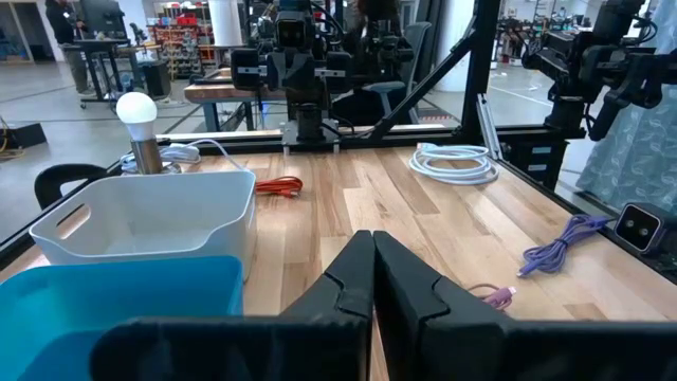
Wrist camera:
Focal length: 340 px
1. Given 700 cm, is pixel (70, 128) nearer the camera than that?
Yep.
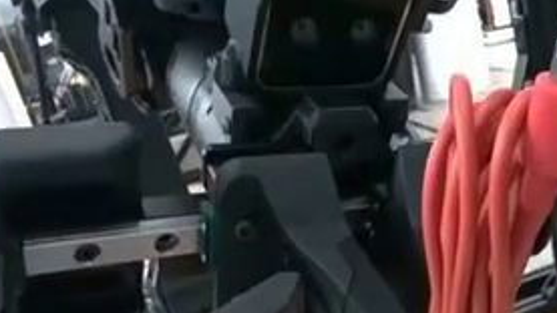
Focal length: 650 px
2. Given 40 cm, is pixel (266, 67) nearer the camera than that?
Yep.
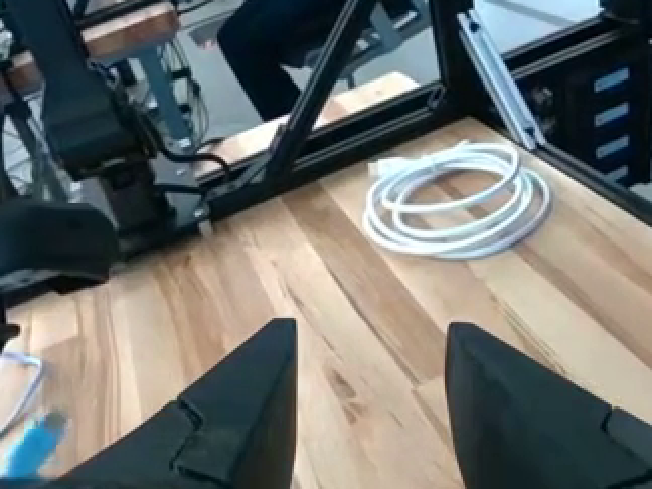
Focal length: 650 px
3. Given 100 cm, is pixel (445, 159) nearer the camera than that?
Yep.
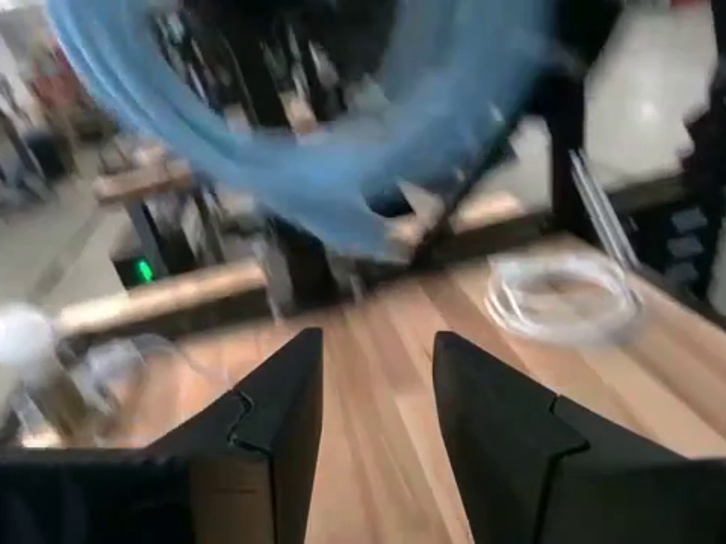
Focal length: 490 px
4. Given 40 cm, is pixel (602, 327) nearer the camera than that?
Nope.
